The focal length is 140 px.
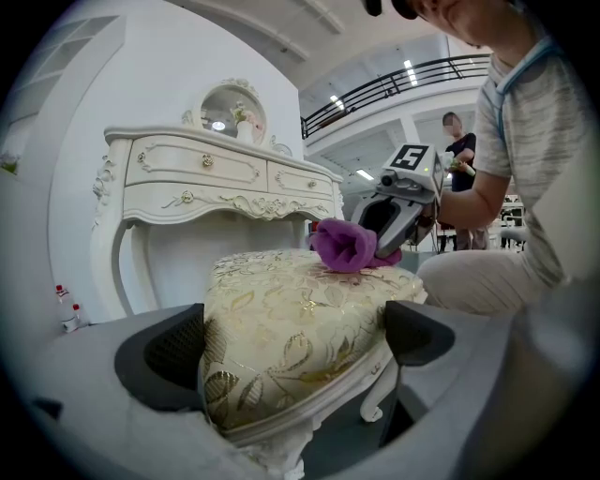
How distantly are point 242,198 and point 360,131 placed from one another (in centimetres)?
313.3

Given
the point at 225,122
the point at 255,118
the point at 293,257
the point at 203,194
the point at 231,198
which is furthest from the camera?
the point at 225,122

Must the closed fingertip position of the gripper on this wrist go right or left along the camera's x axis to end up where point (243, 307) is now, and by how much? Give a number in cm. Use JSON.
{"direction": "left", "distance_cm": 5.0}

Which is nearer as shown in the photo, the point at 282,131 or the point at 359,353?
the point at 359,353

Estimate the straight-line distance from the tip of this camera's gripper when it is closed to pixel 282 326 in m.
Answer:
0.04

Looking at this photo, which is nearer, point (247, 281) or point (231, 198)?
point (247, 281)

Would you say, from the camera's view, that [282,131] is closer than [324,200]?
No

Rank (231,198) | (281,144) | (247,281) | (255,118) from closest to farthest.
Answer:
(247,281) < (231,198) < (255,118) < (281,144)

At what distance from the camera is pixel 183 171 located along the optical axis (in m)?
0.26

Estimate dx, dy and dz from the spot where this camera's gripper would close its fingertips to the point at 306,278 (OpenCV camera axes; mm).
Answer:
(-2, -11, 34)

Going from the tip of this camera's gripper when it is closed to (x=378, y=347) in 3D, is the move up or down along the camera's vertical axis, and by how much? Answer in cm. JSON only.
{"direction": "down", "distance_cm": 3.5}

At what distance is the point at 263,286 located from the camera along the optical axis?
130 millimetres

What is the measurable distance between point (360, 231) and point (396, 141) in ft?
13.39

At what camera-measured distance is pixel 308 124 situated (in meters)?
3.35

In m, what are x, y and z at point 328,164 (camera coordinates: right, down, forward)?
(0.900, -2.330, 4.158)

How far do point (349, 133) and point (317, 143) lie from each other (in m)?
0.91

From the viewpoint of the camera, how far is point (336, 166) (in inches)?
169.96

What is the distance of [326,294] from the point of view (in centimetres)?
11.0

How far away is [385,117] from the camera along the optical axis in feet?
6.23

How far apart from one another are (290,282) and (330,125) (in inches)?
150.27

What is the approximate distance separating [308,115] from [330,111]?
790 mm

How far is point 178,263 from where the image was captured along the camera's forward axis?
0.56 metres

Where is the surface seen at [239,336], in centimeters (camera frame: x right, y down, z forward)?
(-3.6, 5.9, 7.1)

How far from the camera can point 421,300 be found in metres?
0.14

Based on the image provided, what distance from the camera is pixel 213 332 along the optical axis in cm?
9.1

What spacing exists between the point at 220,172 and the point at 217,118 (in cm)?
64.3

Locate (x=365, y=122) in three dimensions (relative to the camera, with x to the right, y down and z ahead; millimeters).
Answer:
(1288, -2297, 2206)
